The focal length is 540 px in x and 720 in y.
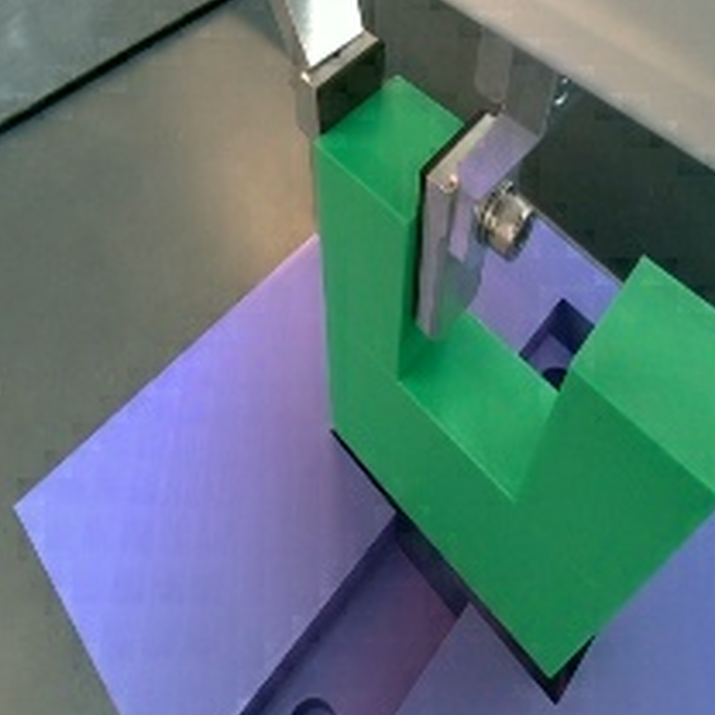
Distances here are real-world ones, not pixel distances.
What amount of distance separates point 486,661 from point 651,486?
92 mm

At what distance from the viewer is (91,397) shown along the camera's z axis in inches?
10.75

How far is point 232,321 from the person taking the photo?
22.9cm

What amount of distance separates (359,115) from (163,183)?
0.24m

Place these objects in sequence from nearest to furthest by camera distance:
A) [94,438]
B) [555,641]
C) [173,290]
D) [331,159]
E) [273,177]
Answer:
1. [331,159]
2. [555,641]
3. [94,438]
4. [173,290]
5. [273,177]

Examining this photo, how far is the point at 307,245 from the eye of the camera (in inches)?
9.57

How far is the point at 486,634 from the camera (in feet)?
0.57

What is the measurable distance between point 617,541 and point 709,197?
0.24 metres

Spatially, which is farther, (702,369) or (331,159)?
(331,159)

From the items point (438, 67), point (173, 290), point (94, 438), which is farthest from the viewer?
point (438, 67)

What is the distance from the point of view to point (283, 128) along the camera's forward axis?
36.5 centimetres

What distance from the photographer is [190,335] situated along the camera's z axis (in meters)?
0.29

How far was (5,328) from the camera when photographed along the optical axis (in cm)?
29.1

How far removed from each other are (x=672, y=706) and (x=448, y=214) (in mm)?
143

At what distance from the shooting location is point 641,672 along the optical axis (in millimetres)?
170

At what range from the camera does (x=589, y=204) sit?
32.1 centimetres

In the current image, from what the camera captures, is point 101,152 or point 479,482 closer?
point 479,482

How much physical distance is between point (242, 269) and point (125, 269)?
67 millimetres

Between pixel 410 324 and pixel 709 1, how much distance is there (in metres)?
0.09

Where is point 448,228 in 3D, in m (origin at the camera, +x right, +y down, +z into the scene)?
(0.019, -0.021, 0.115)

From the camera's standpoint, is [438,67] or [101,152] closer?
[101,152]

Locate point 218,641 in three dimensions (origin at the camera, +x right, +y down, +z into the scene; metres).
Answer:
(-0.045, 0.069, 0.173)

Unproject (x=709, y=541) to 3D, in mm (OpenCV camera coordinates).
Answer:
(127, 50, 189)
